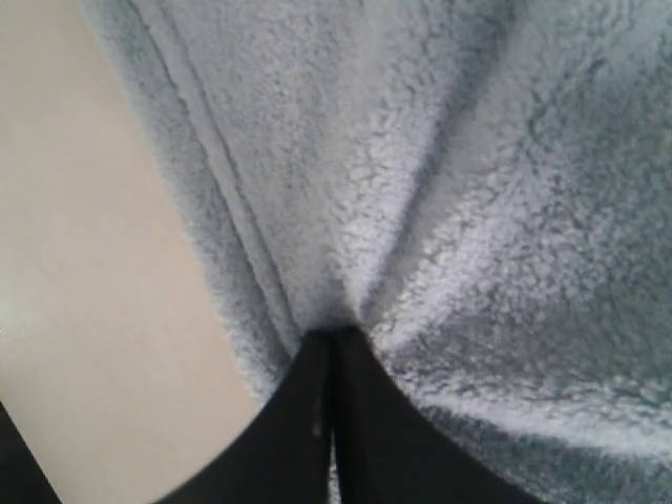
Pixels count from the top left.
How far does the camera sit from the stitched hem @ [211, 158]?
Close to 12.8 cm.
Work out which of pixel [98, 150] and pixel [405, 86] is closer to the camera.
Pretty sure it's pixel [405, 86].
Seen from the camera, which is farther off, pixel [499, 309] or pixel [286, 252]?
Pixel [286, 252] is the more distant one.
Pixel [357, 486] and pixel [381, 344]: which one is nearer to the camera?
Pixel [357, 486] is closest.
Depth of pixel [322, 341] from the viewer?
Pixel [322, 341] sits about 11.1 cm away.
